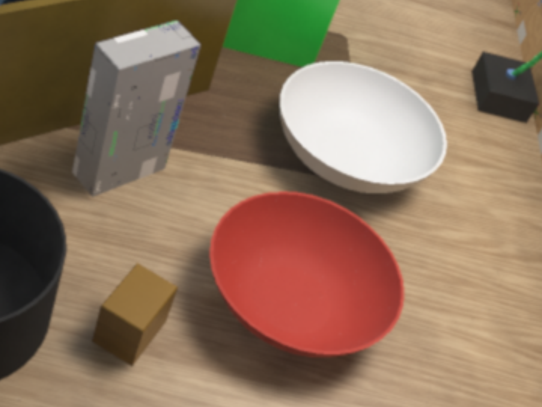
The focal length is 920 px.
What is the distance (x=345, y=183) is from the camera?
3.180 feet

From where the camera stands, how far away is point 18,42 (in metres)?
0.83

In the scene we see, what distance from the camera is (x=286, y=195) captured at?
91.2 cm

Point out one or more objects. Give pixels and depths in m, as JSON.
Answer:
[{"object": "block", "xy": [134, 314], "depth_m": 0.764}]

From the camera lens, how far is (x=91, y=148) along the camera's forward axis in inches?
34.53

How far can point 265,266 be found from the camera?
0.91 metres

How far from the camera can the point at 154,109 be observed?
871 mm

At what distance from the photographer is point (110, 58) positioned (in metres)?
0.80

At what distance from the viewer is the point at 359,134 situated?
3.560 ft
